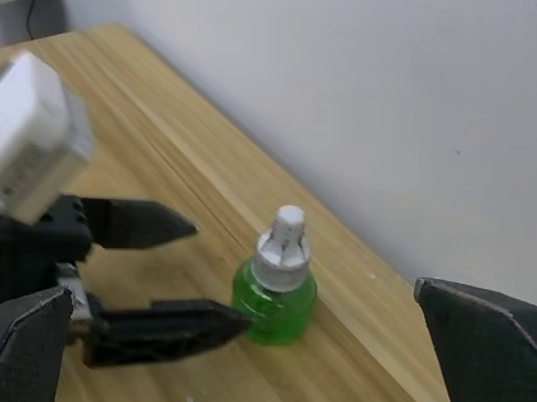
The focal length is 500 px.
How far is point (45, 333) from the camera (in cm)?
8.6
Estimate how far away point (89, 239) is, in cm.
19.7
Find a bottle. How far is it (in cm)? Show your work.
Position in the image: (275, 285)
Edge pixels: (264, 233), (283, 343)
Size in pixels = √((283 − 264)² + (343 − 233)²) = 112 px
Actual size ≈ 5.7 cm
Distance = focal length × actual size ÷ size in pixels = 500 × 5.7 ÷ 112 = 25.4 cm
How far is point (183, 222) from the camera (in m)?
0.277
